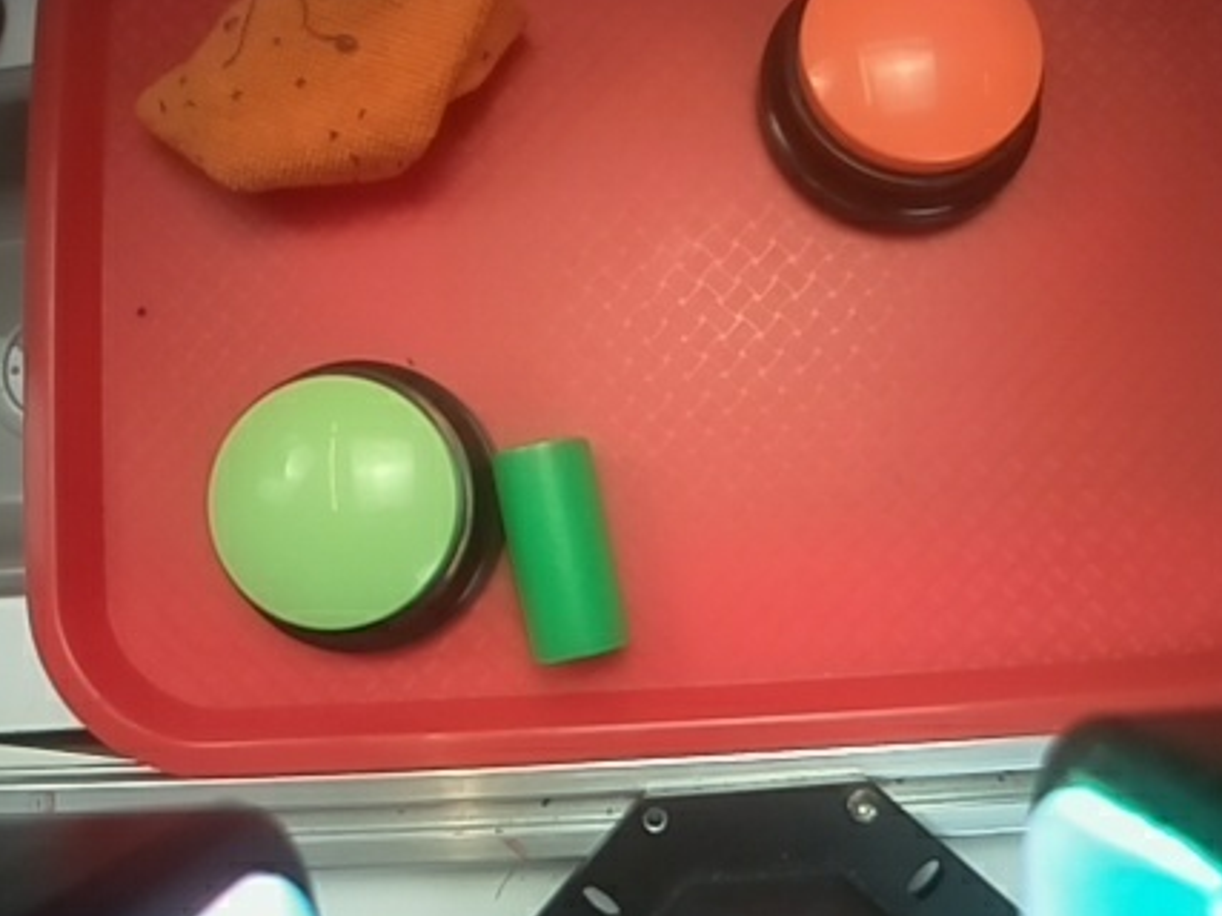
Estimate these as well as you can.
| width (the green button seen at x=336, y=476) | 6.9 centimeters |
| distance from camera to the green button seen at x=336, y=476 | 25.1 centimeters |
